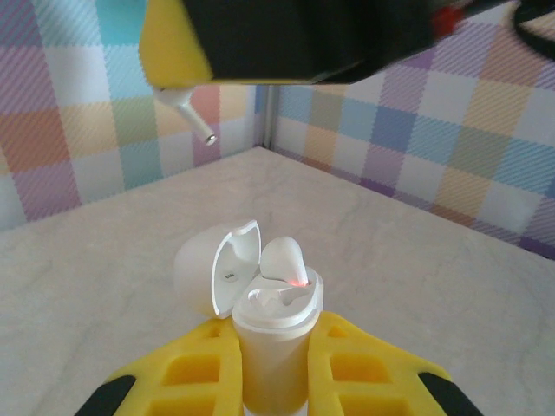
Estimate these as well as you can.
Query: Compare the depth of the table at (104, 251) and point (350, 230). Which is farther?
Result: point (350, 230)
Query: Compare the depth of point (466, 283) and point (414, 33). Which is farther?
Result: point (466, 283)
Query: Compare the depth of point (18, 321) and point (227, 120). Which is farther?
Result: point (227, 120)
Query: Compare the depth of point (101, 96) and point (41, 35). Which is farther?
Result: point (101, 96)
